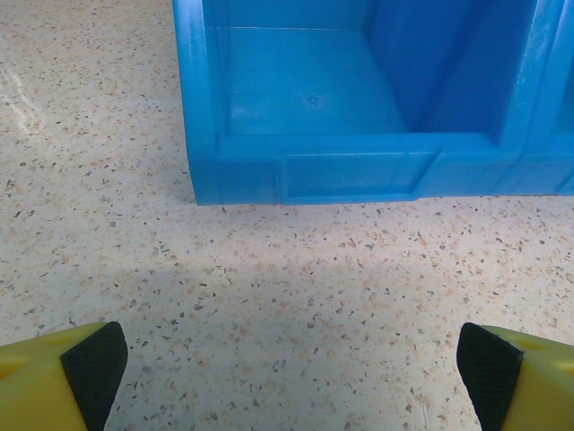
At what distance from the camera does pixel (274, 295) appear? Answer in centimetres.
17
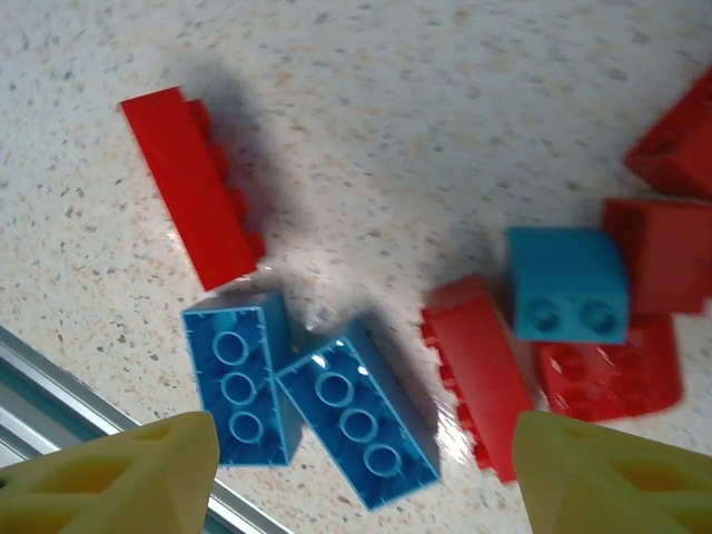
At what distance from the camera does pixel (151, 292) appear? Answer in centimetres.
18
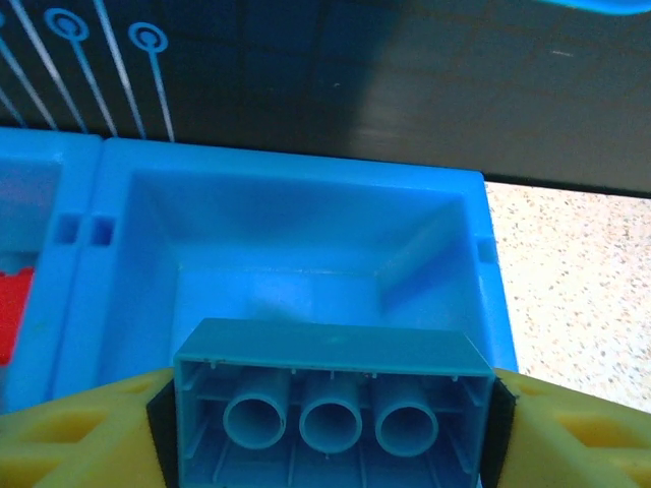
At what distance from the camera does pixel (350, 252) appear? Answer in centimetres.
22
